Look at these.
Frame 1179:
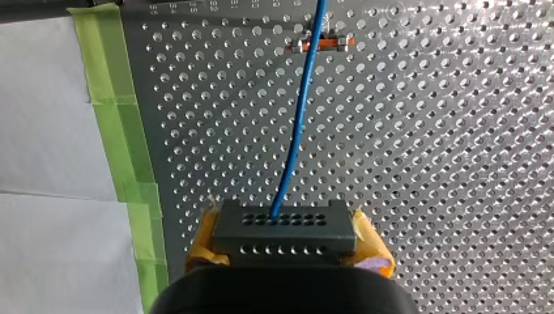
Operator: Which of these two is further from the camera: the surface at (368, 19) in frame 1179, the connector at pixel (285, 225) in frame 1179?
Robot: surface at (368, 19) in frame 1179
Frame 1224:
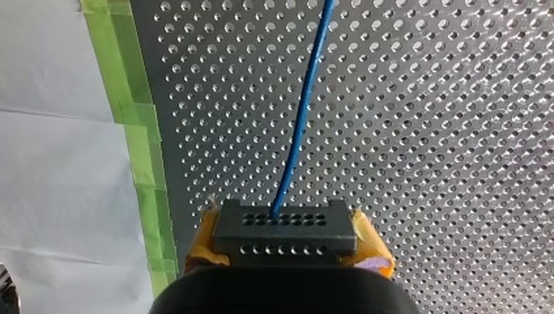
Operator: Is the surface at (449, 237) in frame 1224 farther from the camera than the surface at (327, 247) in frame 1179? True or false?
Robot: true
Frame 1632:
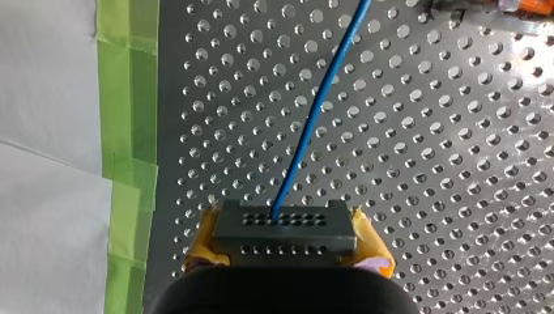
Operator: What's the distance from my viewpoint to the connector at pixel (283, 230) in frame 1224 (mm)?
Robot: 114
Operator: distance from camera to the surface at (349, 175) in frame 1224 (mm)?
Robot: 457
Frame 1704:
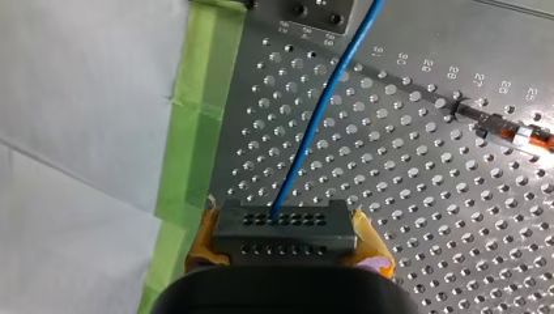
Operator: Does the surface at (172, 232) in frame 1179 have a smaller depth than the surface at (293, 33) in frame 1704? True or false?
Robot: false
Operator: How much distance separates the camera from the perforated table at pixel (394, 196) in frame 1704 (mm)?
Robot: 342
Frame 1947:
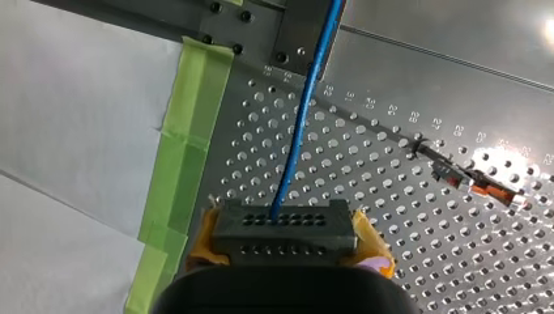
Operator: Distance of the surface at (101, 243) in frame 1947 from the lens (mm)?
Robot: 431
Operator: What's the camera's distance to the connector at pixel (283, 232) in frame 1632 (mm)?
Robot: 113
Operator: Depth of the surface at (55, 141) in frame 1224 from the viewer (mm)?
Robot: 478
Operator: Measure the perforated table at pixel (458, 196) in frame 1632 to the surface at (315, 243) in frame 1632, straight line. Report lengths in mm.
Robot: 234
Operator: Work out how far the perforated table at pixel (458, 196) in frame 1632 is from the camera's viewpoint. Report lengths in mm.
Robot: 307
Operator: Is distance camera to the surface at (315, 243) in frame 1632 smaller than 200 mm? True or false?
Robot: true
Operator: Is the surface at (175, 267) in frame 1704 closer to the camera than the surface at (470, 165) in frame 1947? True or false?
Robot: false
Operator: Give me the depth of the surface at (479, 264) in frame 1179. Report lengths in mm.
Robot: 466
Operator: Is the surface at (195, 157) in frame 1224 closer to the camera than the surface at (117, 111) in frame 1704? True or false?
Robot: false
